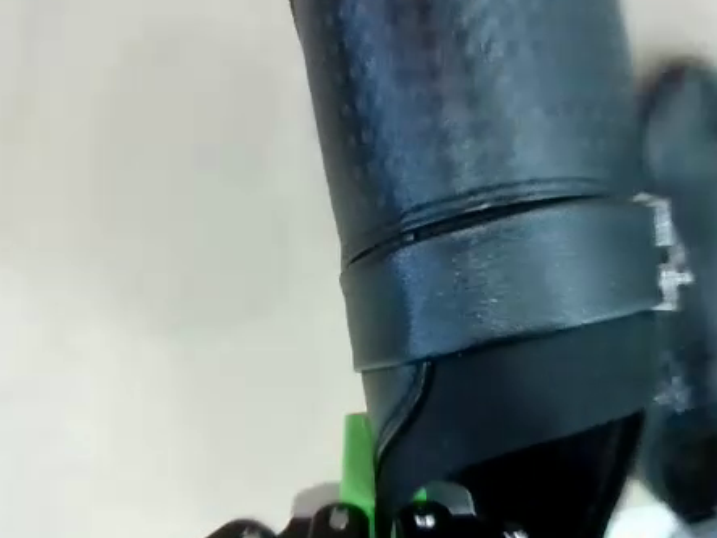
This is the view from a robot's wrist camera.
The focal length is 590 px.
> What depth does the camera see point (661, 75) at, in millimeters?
239
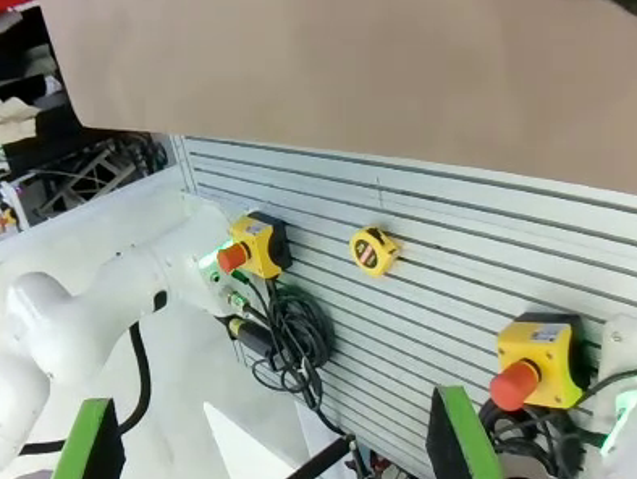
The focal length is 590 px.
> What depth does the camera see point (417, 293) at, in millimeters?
726
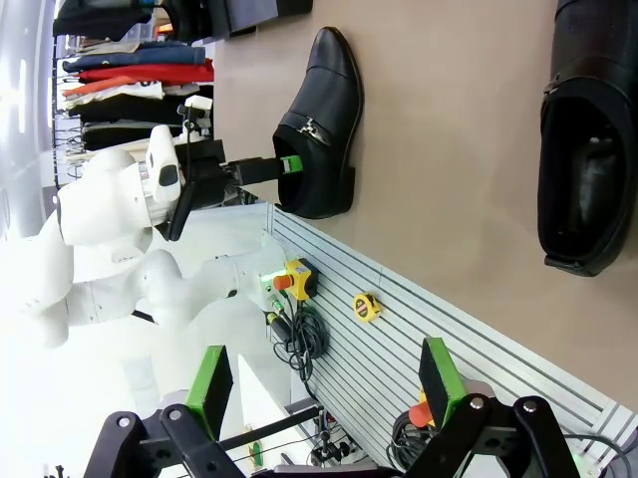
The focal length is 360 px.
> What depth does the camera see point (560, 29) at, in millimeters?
194
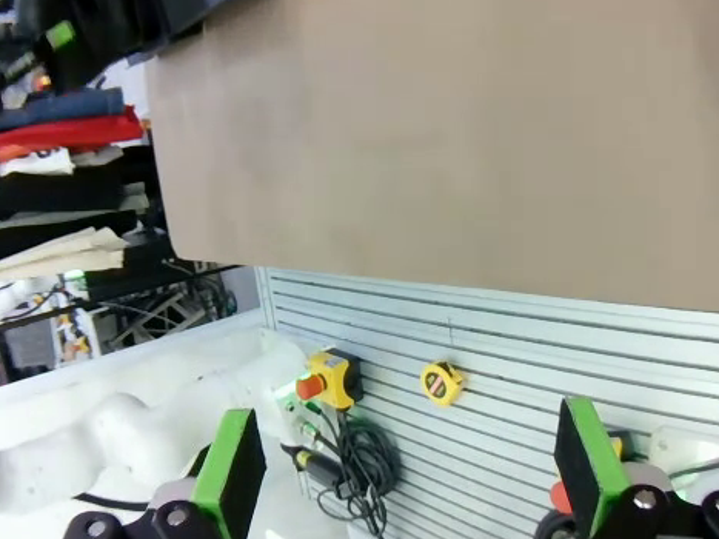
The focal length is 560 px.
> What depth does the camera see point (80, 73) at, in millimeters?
605
